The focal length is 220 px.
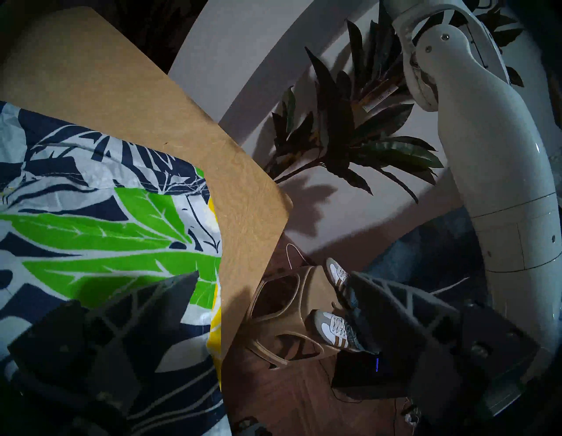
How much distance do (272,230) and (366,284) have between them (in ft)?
0.74

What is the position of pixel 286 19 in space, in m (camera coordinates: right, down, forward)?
(0.018, -0.423, 0.397)

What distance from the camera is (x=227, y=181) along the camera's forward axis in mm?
299

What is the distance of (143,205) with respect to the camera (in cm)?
16.7

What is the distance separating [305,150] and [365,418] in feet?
5.78

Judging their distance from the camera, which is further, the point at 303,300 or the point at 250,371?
the point at 250,371

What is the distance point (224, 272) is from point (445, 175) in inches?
46.37

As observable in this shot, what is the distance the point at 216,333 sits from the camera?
175 millimetres

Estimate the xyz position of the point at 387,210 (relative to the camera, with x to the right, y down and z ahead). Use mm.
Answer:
(624, -38, 1190)

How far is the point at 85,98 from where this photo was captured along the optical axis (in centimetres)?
20.1

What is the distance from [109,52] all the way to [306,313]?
0.79m

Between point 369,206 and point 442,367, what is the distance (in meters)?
1.27

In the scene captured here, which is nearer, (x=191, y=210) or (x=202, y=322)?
(x=202, y=322)

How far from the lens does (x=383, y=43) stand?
0.58 metres

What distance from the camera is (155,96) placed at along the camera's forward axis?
28.2 cm

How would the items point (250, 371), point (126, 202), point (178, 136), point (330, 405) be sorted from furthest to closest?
1. point (330, 405)
2. point (250, 371)
3. point (178, 136)
4. point (126, 202)

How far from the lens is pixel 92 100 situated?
20.7 cm

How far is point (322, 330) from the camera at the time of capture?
60.0cm

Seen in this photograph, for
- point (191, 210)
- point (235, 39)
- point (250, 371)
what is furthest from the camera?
point (250, 371)

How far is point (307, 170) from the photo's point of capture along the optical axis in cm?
123.1

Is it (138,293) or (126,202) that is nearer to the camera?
(138,293)

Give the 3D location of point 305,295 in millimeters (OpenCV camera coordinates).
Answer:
(94, 263, 710)

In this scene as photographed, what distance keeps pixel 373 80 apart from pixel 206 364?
2.709 feet
